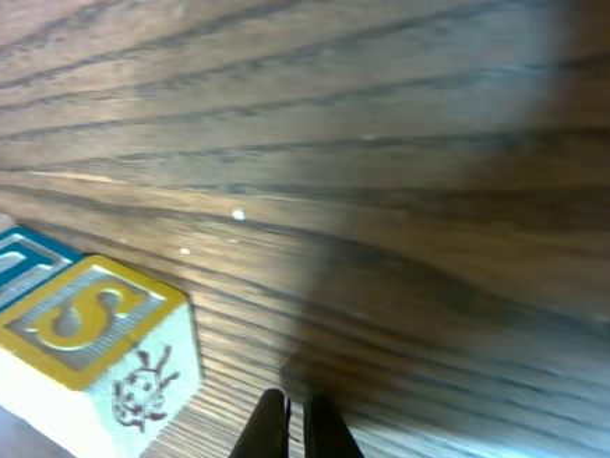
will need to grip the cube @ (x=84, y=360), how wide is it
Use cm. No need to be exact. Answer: 4 cm
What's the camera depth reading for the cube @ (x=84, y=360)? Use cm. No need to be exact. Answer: 9 cm
